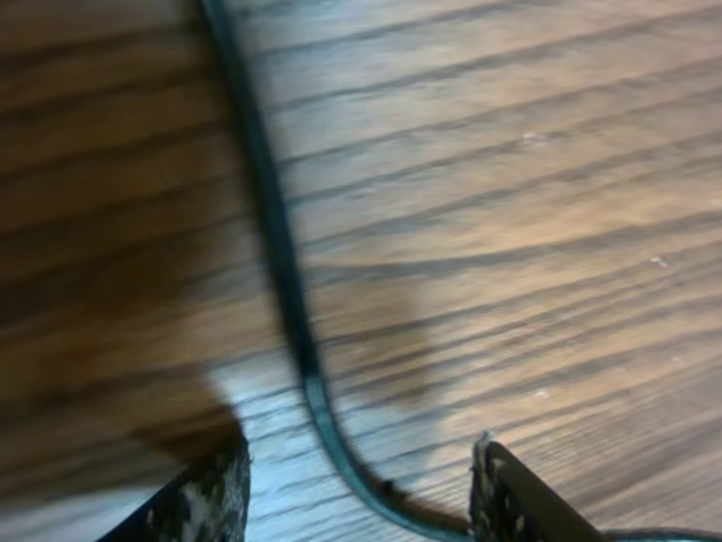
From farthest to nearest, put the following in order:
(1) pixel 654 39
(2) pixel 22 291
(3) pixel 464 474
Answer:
1. (3) pixel 464 474
2. (1) pixel 654 39
3. (2) pixel 22 291

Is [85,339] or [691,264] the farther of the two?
[691,264]

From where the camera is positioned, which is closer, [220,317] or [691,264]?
[220,317]

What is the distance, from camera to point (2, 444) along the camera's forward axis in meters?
0.080

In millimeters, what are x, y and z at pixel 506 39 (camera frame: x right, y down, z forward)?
(23, -37, 86)

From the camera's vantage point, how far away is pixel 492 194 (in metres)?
0.095

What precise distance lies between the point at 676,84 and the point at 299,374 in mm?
89

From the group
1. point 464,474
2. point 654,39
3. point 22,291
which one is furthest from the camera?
point 464,474

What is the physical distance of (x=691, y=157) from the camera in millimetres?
109

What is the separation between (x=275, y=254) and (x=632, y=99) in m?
0.071

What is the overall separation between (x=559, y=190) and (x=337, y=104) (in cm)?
4.6

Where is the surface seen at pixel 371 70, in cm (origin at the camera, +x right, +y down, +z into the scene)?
(0.1, -3.0, 8.0)

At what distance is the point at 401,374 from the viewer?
102 millimetres

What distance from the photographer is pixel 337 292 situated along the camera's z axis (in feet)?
0.299

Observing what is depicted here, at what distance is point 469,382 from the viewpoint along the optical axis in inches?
4.29

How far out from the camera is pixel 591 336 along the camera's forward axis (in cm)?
11.7

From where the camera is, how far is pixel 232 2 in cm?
7.0

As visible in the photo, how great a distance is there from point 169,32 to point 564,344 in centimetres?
9.4

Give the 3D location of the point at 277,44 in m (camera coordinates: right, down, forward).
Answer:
(-0.011, -0.031, 0.074)

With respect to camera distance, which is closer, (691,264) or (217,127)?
(217,127)

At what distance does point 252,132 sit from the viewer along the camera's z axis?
3.01 inches

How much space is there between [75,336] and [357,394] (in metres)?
0.048
